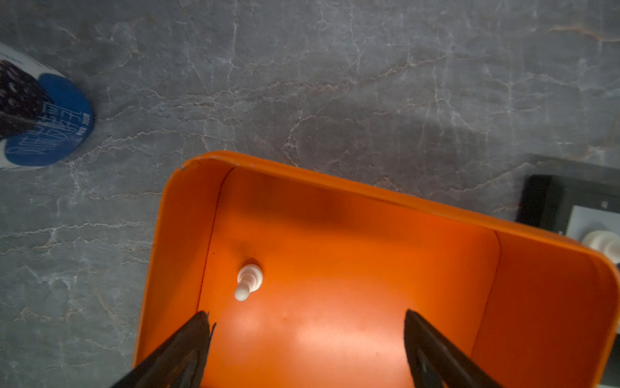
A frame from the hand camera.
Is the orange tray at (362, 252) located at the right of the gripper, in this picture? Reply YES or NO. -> YES
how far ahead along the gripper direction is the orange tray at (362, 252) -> roughly 47mm
